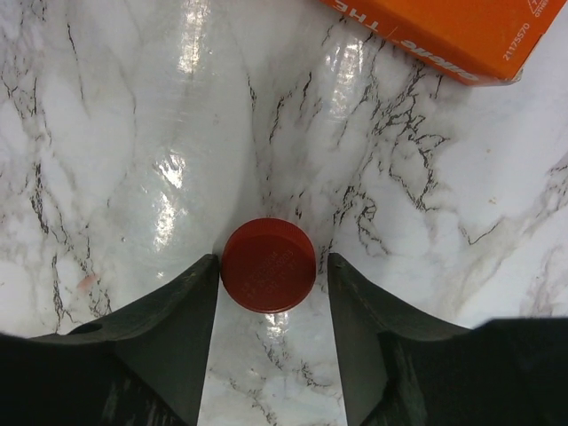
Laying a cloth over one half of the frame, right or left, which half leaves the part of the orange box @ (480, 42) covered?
right
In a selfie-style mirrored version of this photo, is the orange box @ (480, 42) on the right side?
no
